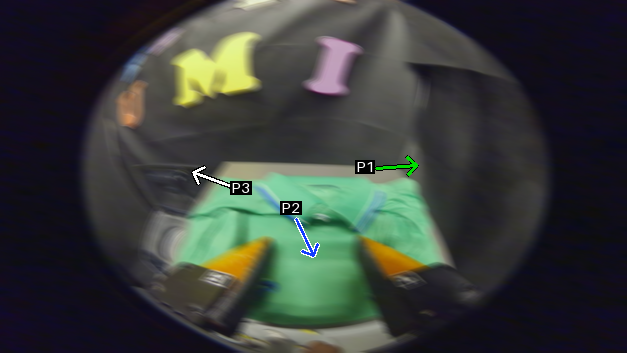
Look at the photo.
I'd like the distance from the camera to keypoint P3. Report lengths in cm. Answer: 28.9
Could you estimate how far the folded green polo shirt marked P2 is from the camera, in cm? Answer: 14.1
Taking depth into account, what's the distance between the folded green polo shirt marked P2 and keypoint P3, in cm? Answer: 34.6
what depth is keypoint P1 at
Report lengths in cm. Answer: 53.0
